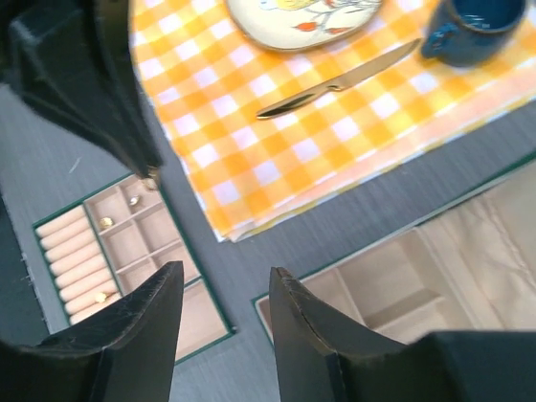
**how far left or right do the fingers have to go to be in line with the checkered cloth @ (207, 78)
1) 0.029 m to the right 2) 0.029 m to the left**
2

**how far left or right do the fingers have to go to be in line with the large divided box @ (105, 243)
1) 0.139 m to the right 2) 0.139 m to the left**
2

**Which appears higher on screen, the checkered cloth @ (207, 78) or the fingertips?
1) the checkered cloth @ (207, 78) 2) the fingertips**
1

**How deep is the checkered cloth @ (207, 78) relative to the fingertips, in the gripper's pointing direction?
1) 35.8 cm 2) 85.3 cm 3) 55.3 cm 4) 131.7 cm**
1

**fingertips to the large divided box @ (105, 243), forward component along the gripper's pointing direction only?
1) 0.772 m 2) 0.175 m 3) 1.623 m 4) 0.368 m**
2

